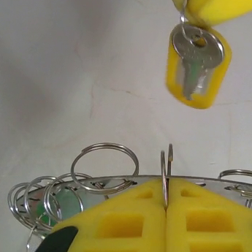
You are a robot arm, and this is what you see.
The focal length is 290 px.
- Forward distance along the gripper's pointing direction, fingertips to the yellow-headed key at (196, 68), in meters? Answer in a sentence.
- The approach-axis offset between the TCP and the yellow-headed key at (196, 68) is 0.014 m.
